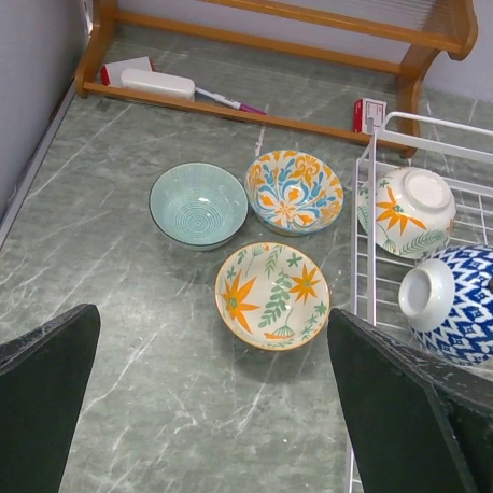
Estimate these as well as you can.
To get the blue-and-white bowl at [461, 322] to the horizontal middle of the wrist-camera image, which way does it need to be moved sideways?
left

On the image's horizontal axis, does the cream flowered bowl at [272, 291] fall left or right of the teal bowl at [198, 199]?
right

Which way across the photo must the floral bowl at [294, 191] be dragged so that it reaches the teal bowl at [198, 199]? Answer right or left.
left

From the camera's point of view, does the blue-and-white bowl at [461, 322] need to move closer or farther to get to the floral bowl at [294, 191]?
farther

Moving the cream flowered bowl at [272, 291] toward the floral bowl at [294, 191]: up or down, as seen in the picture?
up

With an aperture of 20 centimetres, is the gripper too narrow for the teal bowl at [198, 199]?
no

